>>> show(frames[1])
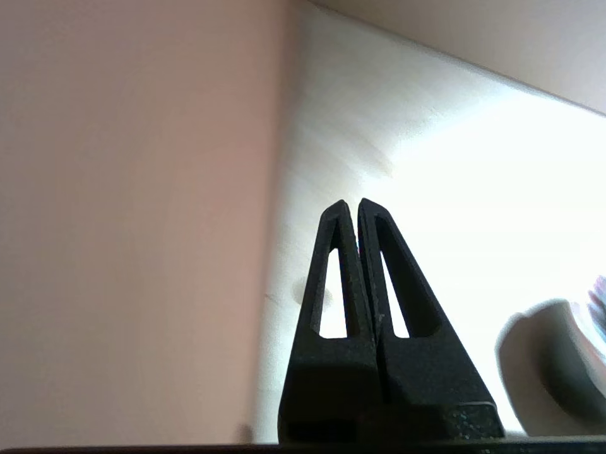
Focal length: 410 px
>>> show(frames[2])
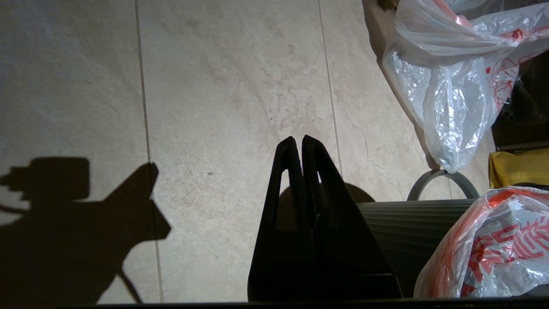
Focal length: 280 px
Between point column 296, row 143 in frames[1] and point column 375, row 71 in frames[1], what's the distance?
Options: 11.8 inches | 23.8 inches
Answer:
11.8 inches
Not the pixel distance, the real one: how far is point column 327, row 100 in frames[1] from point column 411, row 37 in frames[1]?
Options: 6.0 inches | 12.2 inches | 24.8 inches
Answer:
12.2 inches
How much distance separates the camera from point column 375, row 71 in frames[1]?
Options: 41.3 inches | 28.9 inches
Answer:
41.3 inches
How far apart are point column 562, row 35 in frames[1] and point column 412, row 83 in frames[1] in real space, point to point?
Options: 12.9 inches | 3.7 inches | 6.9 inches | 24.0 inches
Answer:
12.9 inches
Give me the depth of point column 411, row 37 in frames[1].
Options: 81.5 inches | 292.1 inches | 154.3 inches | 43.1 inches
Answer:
43.1 inches
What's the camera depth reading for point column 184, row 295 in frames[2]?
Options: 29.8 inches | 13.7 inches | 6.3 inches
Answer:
13.7 inches
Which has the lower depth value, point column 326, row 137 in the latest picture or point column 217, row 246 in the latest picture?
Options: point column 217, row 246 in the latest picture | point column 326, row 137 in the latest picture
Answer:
point column 217, row 246 in the latest picture
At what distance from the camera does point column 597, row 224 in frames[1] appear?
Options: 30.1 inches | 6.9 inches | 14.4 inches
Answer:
30.1 inches
